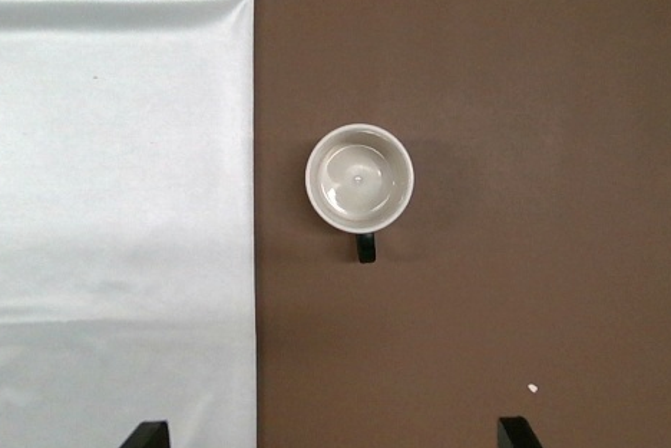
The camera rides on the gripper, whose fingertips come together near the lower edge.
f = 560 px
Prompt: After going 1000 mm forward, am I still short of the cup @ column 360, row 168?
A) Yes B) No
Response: B)

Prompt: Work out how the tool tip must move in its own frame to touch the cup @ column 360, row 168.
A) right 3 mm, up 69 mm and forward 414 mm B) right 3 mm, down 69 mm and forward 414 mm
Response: A)

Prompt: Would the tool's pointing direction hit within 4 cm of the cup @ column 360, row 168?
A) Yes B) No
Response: B)

